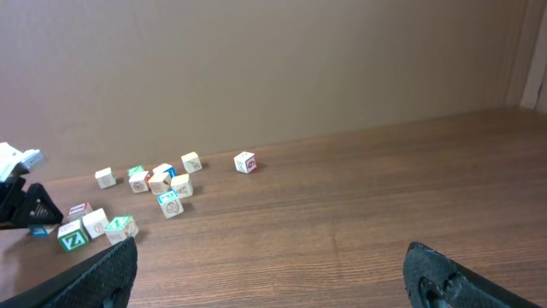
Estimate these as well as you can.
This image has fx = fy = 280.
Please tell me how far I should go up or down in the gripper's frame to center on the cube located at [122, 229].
down by 19.2 centimeters
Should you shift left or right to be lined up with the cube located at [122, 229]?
left
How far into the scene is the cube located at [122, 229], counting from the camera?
39.5 centimeters
